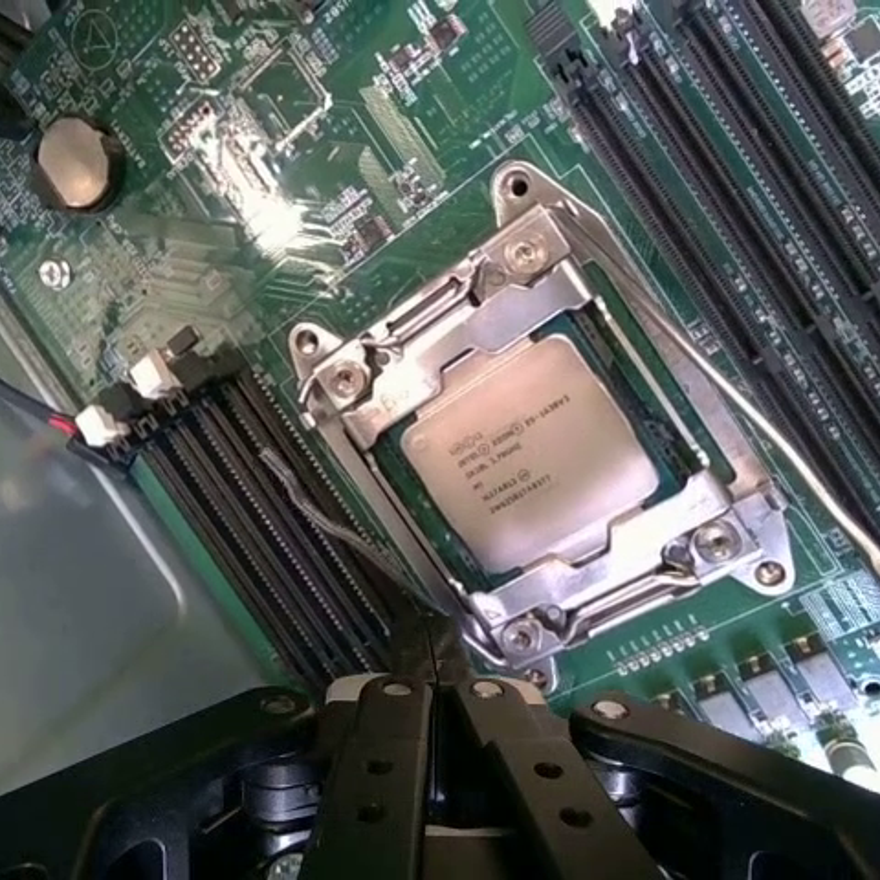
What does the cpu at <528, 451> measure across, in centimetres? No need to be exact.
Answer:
About 4 cm.
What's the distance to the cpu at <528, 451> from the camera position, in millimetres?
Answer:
About 150 mm.
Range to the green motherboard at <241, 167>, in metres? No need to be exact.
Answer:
About 0.16 m.
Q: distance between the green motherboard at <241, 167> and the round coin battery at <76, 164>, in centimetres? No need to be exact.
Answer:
About 4 cm.
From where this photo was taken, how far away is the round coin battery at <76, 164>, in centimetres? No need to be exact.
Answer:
About 17 cm.
